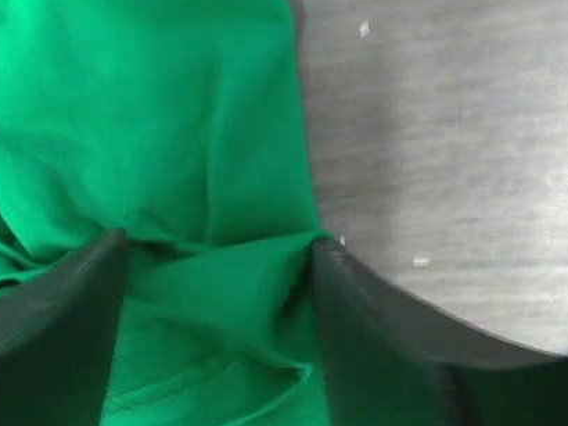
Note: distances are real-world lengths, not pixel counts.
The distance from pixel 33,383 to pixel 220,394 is three inches.
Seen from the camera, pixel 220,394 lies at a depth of six inches.
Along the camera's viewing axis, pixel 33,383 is three inches out.
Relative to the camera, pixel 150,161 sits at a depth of six inches.
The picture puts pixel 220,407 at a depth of six inches.
